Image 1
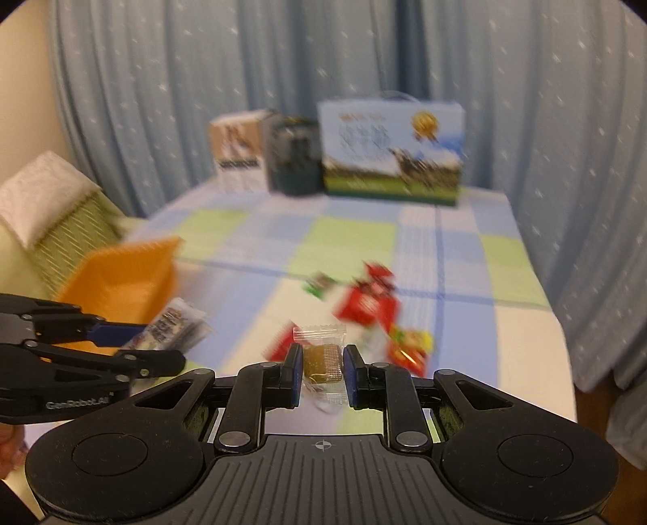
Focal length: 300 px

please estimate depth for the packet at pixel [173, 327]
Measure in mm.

Its depth is about 197 millimeters.

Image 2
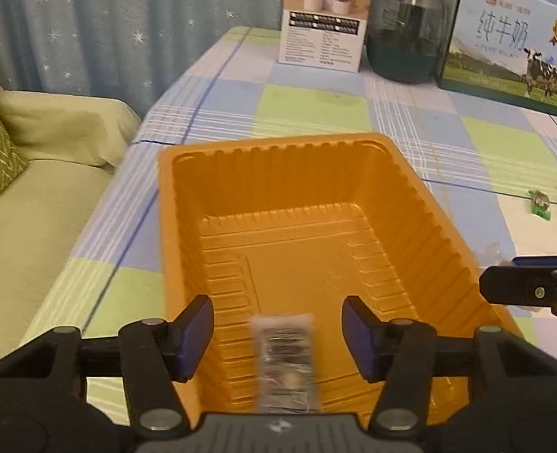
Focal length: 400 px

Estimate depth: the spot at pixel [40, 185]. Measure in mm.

It's roughly 860 millimeters from the lens.

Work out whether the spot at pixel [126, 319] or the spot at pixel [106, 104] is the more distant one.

It's the spot at pixel [106, 104].

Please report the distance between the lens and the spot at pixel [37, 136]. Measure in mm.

900 millimeters or so.

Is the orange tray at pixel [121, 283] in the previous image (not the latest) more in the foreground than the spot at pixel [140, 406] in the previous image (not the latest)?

no

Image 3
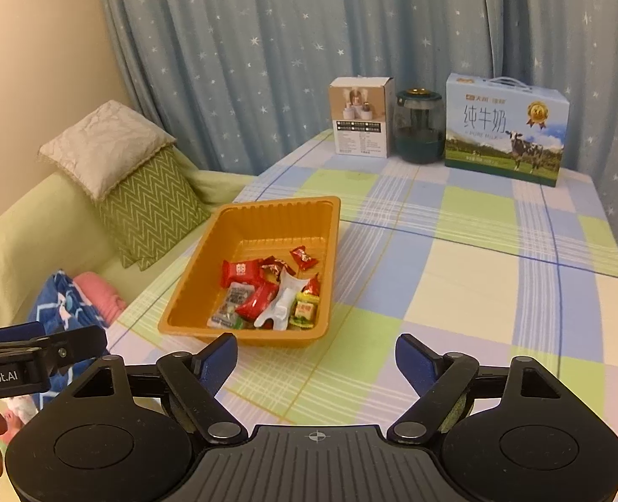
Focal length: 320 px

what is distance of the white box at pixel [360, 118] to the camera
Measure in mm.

The white box at pixel [360, 118] sits about 696 millimeters away.

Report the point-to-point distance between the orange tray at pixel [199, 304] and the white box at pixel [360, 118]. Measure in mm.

They're about 546 millimeters apart.

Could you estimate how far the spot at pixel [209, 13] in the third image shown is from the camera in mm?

About 910 millimeters from the camera.

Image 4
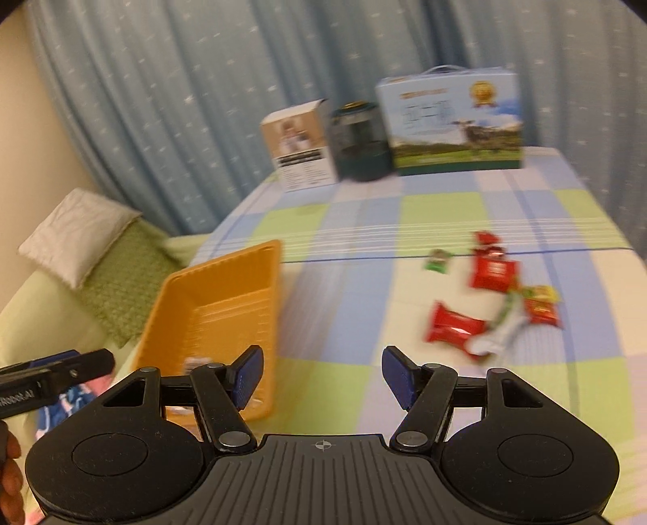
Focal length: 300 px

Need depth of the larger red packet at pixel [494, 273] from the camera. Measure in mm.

I'd estimate 319 millimeters.

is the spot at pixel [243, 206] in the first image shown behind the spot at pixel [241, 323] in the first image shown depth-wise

yes

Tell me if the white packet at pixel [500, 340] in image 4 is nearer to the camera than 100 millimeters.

no

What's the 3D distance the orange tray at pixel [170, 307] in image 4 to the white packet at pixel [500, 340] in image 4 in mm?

That's roughly 452 millimeters.

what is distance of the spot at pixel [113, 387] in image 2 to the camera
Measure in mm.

The camera is 248 millimeters from the spot at pixel [113, 387] in image 2.

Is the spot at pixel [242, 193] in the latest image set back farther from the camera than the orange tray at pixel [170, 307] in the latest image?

yes

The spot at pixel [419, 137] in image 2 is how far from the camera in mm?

Depth: 494 millimeters.

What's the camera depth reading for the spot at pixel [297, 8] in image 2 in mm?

The spot at pixel [297, 8] in image 2 sits about 557 millimeters away.

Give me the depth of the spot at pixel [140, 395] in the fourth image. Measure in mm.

About 75 millimeters.

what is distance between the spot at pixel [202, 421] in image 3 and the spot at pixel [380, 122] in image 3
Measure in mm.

Looks like 732 millimeters.

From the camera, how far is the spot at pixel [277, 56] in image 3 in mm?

The camera is 907 millimeters from the spot at pixel [277, 56] in image 3.

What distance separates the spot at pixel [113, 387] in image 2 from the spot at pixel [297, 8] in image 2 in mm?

Somewhere around 561 millimeters.

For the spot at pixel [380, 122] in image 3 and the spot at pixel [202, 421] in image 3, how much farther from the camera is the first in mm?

That's about 623 millimeters.

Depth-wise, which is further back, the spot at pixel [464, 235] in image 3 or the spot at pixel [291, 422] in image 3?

The spot at pixel [464, 235] in image 3 is further away.

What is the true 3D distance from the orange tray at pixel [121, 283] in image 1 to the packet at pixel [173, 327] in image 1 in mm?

They're about 353 millimeters apart.

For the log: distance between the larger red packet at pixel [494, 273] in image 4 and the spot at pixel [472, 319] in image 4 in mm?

I'd say 76 millimeters.

